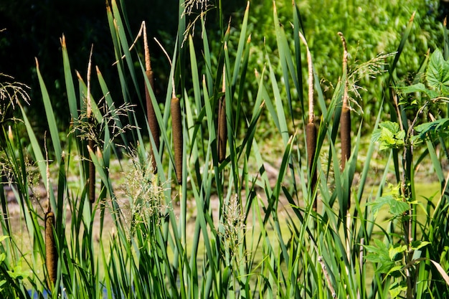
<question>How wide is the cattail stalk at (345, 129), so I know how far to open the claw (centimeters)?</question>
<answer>In reality, the cattail stalk at (345, 129) is 1.8 centimeters wide.</answer>
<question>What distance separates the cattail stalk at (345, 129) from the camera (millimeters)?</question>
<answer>The cattail stalk at (345, 129) lies at roughly 2002 millimeters from the camera.</answer>
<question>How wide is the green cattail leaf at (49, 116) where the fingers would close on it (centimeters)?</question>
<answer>The green cattail leaf at (49, 116) has a width of 1.5 centimeters.</answer>
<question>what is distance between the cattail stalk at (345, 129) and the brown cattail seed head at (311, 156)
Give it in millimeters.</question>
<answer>The distance of the cattail stalk at (345, 129) from the brown cattail seed head at (311, 156) is about 133 millimeters.</answer>
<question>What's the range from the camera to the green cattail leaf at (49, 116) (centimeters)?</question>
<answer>From the viewpoint of this photo, the green cattail leaf at (49, 116) is 188.7 centimeters away.</answer>
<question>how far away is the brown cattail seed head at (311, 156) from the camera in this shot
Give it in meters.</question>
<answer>From the viewpoint of this photo, the brown cattail seed head at (311, 156) is 1.910 meters away.</answer>
